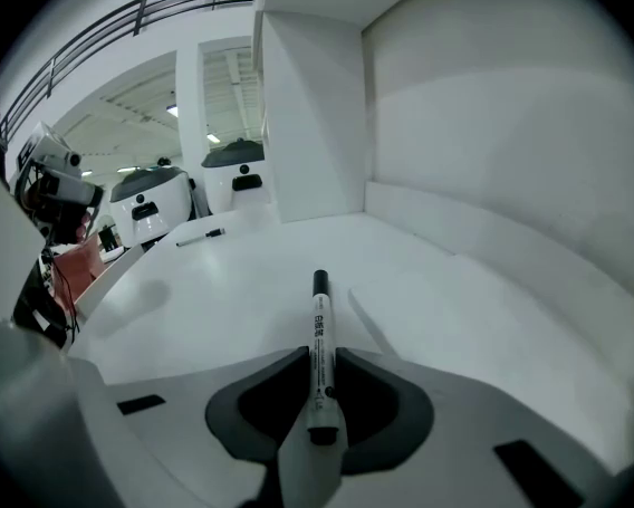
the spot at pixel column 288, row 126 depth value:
12.1 inches.
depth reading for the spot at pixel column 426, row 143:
9.3 inches.
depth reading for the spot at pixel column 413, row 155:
10.7 inches.
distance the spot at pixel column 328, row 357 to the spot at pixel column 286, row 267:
5.8 inches.
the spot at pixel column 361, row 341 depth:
4.9 inches.
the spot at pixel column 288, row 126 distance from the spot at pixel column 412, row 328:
15.9 inches.
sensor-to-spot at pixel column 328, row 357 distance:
4.0 inches.
